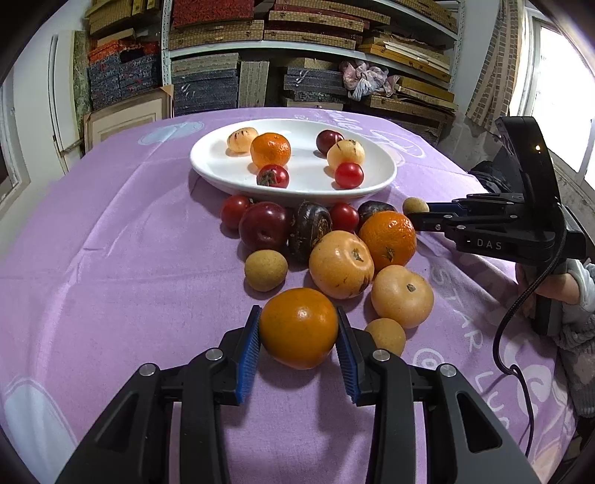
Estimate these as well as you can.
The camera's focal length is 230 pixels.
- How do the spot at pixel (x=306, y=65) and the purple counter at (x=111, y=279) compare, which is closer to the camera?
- The purple counter at (x=111, y=279)
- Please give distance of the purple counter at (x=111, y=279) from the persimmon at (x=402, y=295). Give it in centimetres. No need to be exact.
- 22 centimetres
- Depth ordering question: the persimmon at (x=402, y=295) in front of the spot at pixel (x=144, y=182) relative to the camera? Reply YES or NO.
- YES
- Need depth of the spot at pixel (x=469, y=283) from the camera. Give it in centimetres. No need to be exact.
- 18 centimetres
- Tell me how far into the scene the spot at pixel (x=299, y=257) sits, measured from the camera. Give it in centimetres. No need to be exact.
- 16 centimetres
